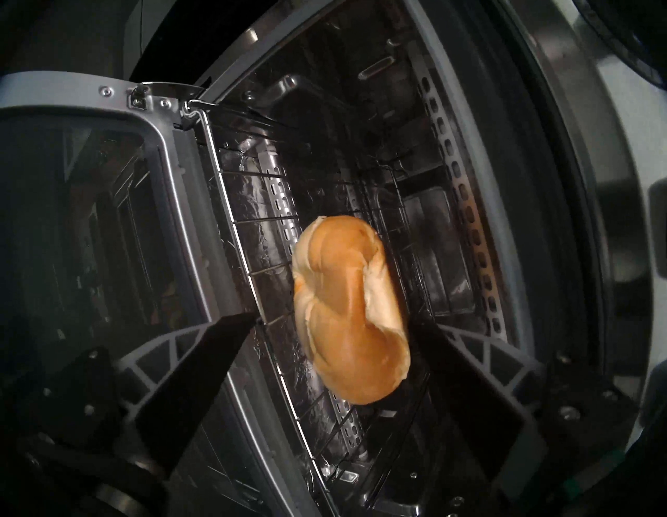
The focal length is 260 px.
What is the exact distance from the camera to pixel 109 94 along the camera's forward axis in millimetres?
116

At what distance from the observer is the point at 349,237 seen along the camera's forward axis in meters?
0.13

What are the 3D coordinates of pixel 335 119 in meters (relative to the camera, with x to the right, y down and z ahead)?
(0.005, -0.114, 0.210)

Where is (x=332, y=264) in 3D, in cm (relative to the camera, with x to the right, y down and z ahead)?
(0.1, 0.5, 11.7)

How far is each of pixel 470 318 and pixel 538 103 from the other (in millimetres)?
367

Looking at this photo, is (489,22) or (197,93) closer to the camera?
(489,22)

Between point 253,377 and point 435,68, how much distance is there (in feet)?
0.62

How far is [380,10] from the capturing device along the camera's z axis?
10.5 cm

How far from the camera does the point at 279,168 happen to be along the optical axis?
227mm

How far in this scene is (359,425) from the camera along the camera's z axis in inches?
9.16

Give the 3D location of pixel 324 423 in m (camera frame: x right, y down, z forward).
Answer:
(-0.005, 0.158, 0.219)

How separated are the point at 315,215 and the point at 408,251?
0.18 meters

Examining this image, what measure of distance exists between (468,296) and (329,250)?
1.079 feet

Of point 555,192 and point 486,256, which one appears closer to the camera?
point 555,192

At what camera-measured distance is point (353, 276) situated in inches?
4.37

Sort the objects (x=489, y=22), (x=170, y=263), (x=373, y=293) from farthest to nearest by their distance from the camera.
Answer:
(x=170, y=263) → (x=373, y=293) → (x=489, y=22)

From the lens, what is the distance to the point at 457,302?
37.8cm

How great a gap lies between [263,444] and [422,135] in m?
0.35

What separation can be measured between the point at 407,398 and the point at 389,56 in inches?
13.87

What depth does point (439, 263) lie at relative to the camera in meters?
0.39

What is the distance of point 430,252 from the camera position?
395 mm

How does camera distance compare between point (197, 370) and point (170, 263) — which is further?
point (170, 263)

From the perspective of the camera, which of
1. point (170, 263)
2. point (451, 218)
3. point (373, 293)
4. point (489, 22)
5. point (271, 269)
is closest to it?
point (489, 22)
